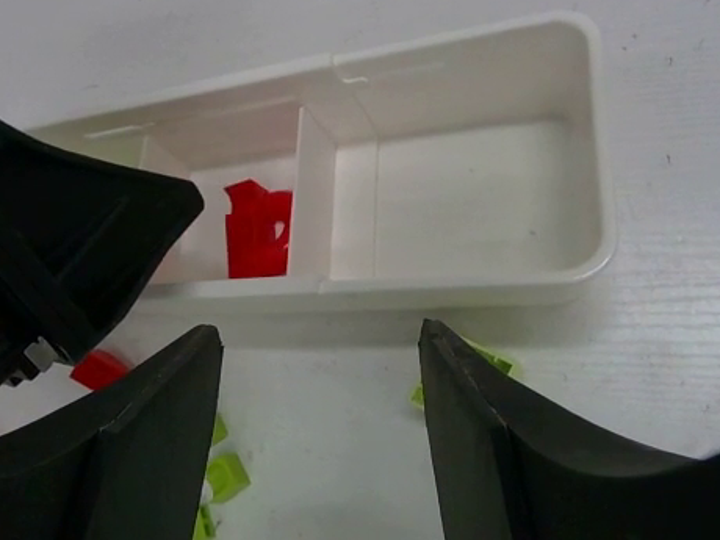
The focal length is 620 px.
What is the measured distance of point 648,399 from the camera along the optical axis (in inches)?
9.00

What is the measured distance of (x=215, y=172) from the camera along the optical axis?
0.326 m

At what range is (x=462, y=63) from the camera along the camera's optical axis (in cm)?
23.9

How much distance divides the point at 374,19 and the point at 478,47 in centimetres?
10.7

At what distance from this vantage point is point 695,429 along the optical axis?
0.725ft

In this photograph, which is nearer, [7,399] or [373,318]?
[373,318]

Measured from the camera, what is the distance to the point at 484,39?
0.742 feet

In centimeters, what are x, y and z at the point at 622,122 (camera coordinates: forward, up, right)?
(25.8, 6.1, 10.9)

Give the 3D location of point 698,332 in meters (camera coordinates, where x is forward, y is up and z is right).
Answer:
(0.228, -0.023, 0.123)

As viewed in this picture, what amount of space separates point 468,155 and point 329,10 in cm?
12.4

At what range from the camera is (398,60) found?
24.0cm

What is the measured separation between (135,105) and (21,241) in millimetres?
137

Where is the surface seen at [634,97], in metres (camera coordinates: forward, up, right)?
(0.259, 0.072, 0.115)

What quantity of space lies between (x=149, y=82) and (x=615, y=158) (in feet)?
0.883

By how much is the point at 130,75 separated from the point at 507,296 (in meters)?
0.280

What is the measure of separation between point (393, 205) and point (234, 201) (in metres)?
0.078

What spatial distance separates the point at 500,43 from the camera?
0.227 meters

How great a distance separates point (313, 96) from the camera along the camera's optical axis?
10.37 inches

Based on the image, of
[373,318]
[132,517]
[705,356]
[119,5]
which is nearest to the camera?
[132,517]

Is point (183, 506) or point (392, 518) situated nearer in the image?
point (183, 506)

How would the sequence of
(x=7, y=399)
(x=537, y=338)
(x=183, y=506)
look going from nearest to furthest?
(x=183, y=506) → (x=537, y=338) → (x=7, y=399)

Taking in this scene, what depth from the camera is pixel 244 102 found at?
0.890 feet

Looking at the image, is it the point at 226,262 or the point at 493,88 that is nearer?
the point at 493,88
